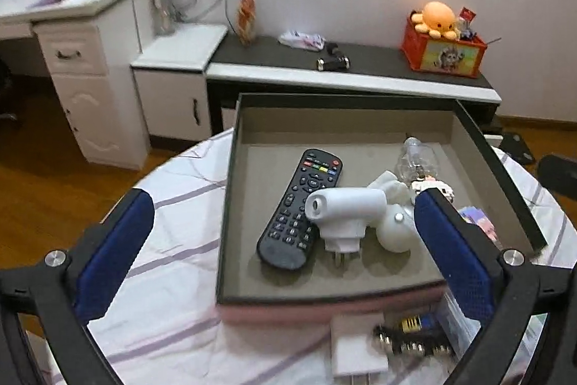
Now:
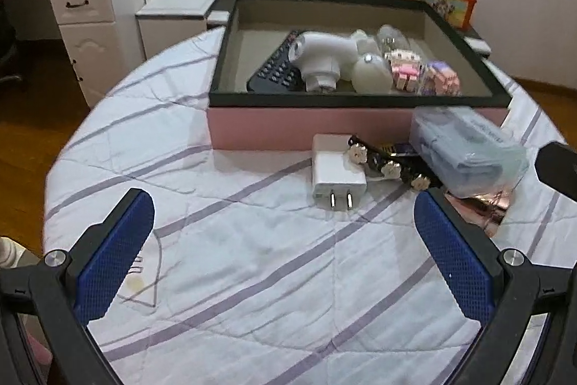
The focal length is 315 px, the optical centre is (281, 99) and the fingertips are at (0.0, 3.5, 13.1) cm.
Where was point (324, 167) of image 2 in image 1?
[345, 356]
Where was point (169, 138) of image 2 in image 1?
[175, 310]
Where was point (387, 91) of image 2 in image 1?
[418, 264]
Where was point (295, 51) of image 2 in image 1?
[314, 208]
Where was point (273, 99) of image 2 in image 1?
[289, 300]
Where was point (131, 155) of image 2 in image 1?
[135, 327]
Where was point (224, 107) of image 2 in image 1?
[234, 304]
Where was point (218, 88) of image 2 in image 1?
[225, 284]
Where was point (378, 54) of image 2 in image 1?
[408, 204]
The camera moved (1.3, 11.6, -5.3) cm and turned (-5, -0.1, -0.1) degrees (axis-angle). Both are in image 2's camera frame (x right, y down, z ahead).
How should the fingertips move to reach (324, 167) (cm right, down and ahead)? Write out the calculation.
Same point in image 1: (345, 356)
Lens distortion: too large to triangulate
Estimated depth ≈ 23.2 cm
Right of the camera = (x − centre x) × depth / focal length = (324 − 281) × 23.2 / 315 = 3.2 cm
Down from the camera = (y − centre y) × depth / focal length = (167 − 99) × 23.2 / 315 = 5.0 cm
From the fingertips = (right, down, depth) − fingertips = (3.2, 5.0, 23.2) − (0.0, 3.5, 13.1) = (3.2, 1.5, 10.1) cm
Between the fingers? no
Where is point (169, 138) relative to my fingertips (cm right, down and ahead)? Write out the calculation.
Same point in image 1: (175, 310)
Lens distortion: too large to triangulate
Estimated depth ≈ 26.9 cm
Right of the camera ≈ -10.0 cm
Down from the camera ≈ 3.4 cm
From the fingertips = (right, down, depth) − fingertips = (-10.0, 3.4, 26.9) − (0.0, 3.5, 13.1) = (-10.0, -0.1, 13.8) cm
Between the fingers? no
